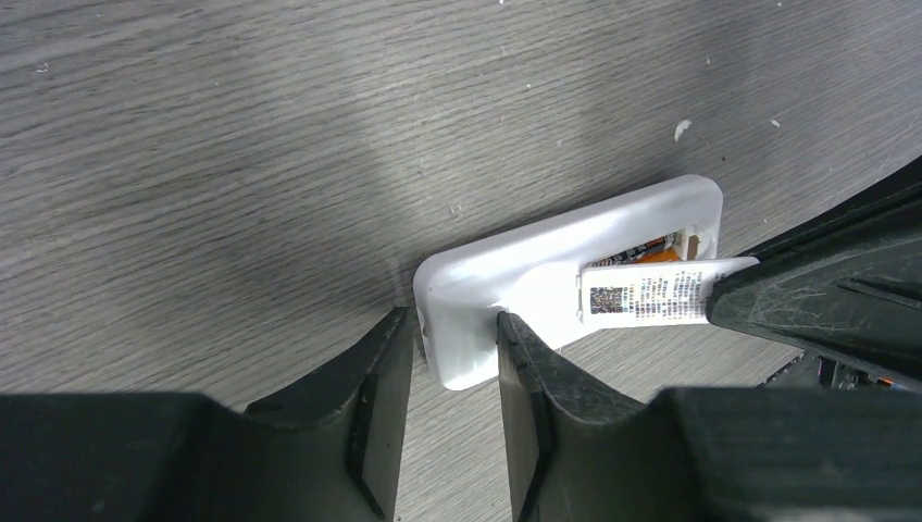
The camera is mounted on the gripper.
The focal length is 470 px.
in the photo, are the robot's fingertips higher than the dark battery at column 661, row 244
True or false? False.
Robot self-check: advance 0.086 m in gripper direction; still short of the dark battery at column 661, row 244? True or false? false
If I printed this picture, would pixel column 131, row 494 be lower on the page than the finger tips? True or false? True.
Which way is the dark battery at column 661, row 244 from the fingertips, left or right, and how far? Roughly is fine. About 8 cm right.
